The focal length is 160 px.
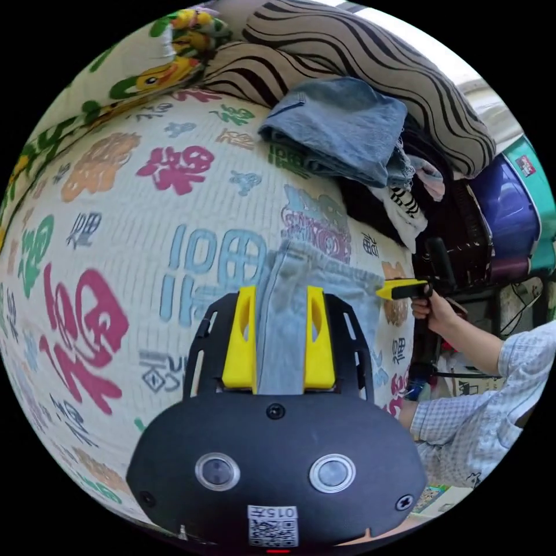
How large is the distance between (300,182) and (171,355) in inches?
12.88

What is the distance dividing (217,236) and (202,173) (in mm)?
108

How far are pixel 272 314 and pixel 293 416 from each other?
0.151 metres

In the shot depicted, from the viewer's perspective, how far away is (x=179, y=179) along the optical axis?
17.1 cm

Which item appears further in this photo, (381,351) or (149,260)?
(381,351)

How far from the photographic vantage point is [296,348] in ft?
0.662

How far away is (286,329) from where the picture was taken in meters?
0.199

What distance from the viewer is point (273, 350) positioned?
188 mm

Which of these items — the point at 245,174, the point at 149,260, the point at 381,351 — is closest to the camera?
the point at 149,260

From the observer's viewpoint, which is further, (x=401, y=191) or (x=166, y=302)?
(x=401, y=191)

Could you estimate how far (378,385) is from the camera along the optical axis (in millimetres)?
281

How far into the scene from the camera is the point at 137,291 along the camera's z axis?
136mm

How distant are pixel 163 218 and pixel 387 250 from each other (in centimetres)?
45.9

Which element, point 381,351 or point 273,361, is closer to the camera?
point 273,361

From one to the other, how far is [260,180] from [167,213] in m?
0.147

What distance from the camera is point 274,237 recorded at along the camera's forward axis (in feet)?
0.713

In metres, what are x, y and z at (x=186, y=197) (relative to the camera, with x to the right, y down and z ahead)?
(-0.124, -0.113, 0.173)

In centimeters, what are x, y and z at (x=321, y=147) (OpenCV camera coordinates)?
(6.4, -21.9, 20.3)

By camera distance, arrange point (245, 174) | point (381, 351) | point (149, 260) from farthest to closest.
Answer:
point (381, 351), point (245, 174), point (149, 260)

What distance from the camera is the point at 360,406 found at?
4.5 cm

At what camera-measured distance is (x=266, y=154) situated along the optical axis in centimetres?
24.2

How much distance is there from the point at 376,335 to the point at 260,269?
0.265 metres

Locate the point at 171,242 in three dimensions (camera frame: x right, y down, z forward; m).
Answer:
(-0.128, -0.048, 0.159)
